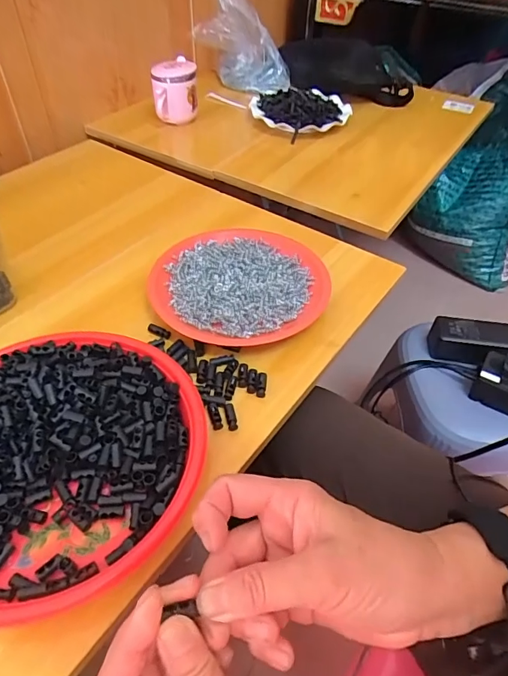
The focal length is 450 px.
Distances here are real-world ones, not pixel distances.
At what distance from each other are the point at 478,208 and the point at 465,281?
215 mm

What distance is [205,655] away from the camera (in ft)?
0.67

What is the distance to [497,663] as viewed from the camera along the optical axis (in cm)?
23.4

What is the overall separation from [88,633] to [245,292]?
12.97 inches

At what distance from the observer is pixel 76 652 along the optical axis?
289 mm

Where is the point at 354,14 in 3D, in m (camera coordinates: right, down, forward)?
(0.257, -0.830, 1.156)

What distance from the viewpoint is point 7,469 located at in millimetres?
344

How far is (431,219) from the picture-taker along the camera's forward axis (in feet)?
4.27

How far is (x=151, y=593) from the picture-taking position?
0.664 feet

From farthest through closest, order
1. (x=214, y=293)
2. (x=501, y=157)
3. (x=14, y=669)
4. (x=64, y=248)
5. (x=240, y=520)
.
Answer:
(x=501, y=157) → (x=64, y=248) → (x=214, y=293) → (x=14, y=669) → (x=240, y=520)

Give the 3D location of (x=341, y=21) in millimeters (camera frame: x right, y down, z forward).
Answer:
(227, -825, 1176)

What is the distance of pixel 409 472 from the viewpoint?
428 mm

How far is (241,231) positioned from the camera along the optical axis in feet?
1.85

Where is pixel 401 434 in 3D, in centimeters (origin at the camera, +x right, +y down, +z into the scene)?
(15.0, 9.8, 46.1)

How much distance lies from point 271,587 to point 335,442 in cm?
25.3

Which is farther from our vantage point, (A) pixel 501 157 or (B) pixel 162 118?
(A) pixel 501 157

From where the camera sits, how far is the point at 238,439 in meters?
0.39

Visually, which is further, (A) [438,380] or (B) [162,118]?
(B) [162,118]

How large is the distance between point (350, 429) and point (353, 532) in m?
0.24

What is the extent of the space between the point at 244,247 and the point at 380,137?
50.9cm

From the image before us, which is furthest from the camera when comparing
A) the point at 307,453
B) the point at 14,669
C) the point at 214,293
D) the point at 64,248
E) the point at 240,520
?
the point at 64,248

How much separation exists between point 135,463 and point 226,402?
0.318 feet

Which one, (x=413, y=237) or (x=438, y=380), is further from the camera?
(x=413, y=237)
